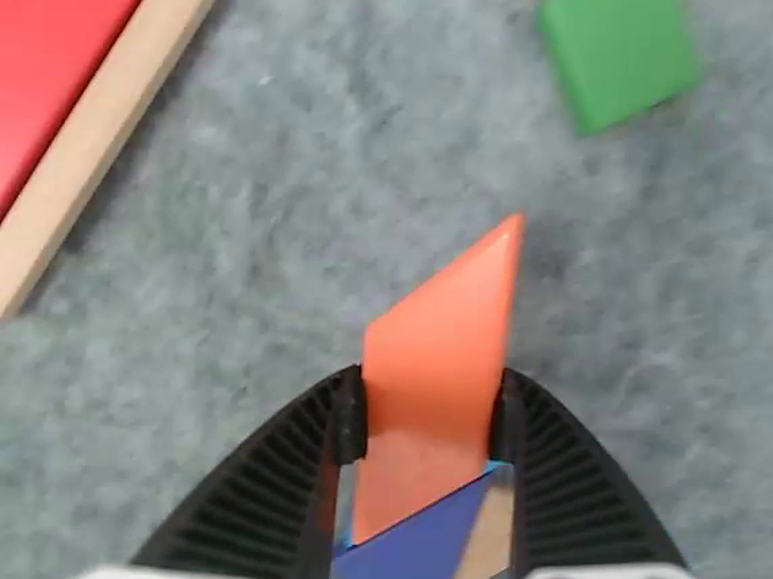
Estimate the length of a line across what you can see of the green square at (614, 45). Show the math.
Physical span: about 3.7 cm
Opposite edges: (553, 68), (685, 19)
Span in pixels = sqrt((685 - 553)^2 + (68 - 19)^2) = 141 px
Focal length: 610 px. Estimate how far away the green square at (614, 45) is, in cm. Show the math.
Distance from the camera = focal length * physical span / span in pixels = 610 * 3.7 / 141 = 16.0 cm
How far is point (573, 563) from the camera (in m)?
0.080
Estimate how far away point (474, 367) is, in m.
0.127
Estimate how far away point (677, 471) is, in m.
0.190
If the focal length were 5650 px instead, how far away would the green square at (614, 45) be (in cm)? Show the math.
Distance from the camera = focal length * physical span / span in pixels = 5650 * 3.7 / 141 = 148.3 cm
